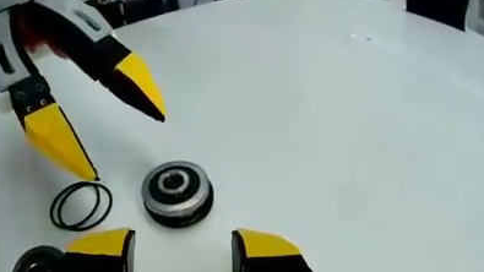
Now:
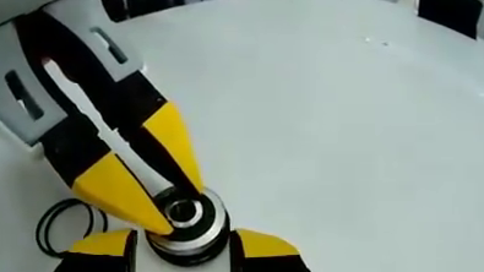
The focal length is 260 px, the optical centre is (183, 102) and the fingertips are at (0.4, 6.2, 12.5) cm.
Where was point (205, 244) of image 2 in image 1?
[192, 206]
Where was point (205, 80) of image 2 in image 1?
[197, 78]
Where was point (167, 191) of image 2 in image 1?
[160, 167]
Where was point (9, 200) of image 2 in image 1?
[24, 186]
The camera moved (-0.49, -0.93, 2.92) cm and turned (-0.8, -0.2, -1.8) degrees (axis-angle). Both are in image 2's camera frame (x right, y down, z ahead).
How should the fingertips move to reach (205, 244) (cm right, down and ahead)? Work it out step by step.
In image 1: (192, 206)
Lens distortion: too large to triangulate
Estimated depth ≈ 10.7 cm
Right of the camera ≈ 1.0 cm
Down from the camera ≈ 6.6 cm
Offset = (right, down, depth) − fingertips = (1.0, 6.6, 10.7) − (0.4, 6.2, 12.5) = (0.6, 0.4, -1.8) cm
Is that point where the fingertips would close? yes
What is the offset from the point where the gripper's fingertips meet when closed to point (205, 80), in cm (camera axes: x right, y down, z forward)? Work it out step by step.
In image 1: (197, 78)
Lens distortion: small
Without the rotation = (197, 78) rotated by (0.8, 0.2, 1.8) degrees = (199, 75)
Shift in x = 199 − 205 = -6 px, too small to triangulate
Estimated depth ≈ 27.7 cm
Right of the camera = (x − centre x) × depth / focal length = (205 − 183) × 27.7 / 260 = 2.3 cm
Down from the camera = (y − centre y) × depth / focal length = (80 − 102) × 27.7 / 260 = -2.3 cm
Offset = (right, down, depth) − fingertips = (2.3, -2.3, 27.7) − (0.4, 6.2, 12.5) = (1.9, -8.5, 15.2) cm
Is that point where the fingertips would close? no
